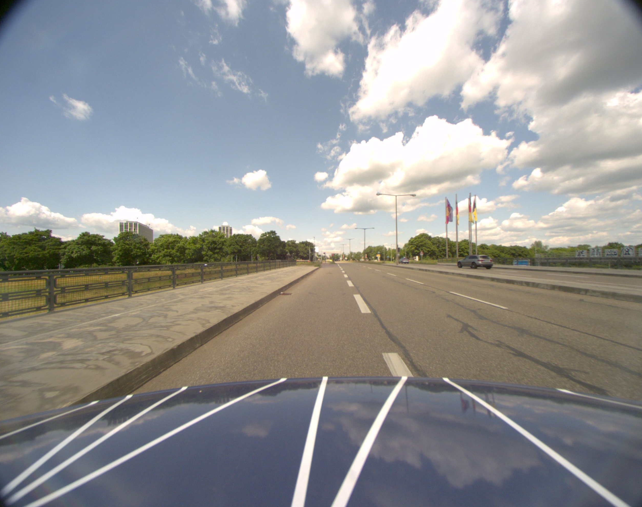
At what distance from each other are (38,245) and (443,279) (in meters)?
104

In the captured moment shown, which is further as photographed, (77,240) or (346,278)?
(77,240)

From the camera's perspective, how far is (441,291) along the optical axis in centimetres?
1033

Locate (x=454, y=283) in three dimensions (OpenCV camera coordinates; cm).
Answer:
(744, 165, 1279)

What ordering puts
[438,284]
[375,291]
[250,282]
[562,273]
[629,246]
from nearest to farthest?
[375,291] < [438,284] < [250,282] < [562,273] < [629,246]

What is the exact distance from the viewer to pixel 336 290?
11.8 meters

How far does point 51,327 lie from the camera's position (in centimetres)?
520

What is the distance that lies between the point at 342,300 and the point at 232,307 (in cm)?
400

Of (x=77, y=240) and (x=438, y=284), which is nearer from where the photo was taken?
(x=438, y=284)

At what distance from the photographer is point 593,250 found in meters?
41.0

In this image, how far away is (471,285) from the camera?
11719 mm

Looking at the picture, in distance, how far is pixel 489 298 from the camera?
27.1ft

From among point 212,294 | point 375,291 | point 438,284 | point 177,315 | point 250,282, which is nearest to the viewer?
point 177,315

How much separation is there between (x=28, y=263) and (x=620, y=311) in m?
108

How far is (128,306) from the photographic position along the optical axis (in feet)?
23.9

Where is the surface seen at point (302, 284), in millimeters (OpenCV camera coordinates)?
(-1085, 1962, 14486)

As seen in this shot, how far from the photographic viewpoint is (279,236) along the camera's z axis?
71506mm

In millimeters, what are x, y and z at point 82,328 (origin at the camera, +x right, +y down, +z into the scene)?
(-5104, 1601, 5085)

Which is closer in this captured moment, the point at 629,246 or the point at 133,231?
the point at 629,246

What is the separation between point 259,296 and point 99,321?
448 centimetres

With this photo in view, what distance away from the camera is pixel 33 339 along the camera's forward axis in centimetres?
439

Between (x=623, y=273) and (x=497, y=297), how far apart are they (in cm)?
1989

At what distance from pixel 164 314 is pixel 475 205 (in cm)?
8026
